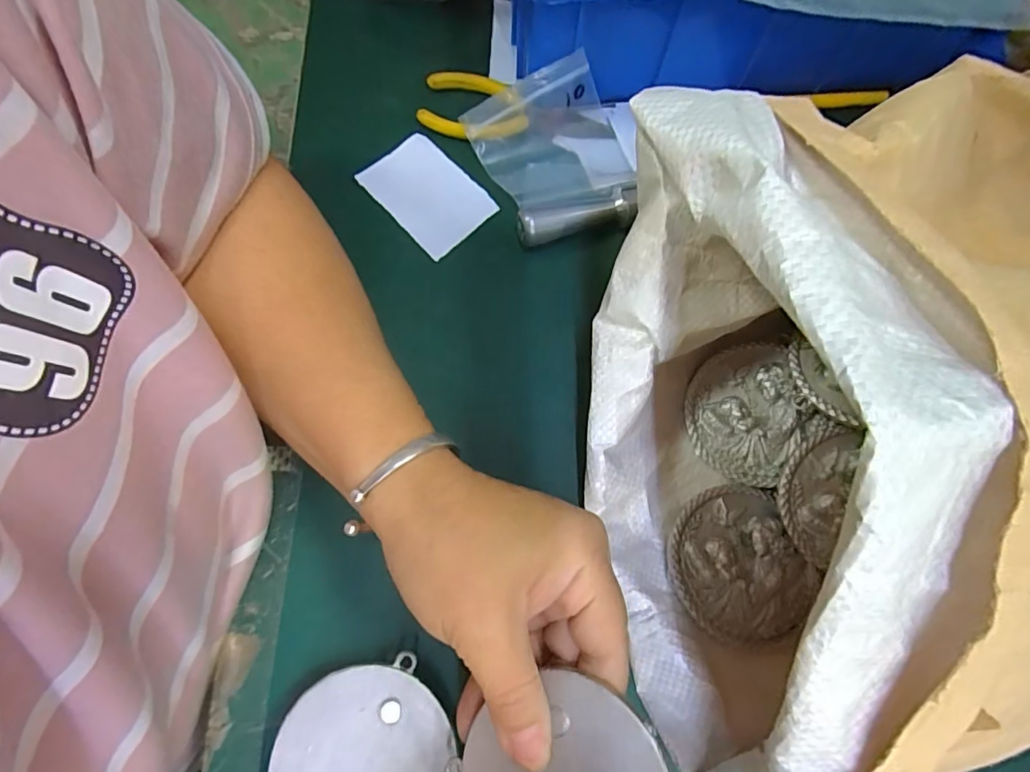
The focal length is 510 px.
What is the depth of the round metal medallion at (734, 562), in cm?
24.7
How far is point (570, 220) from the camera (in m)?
0.292
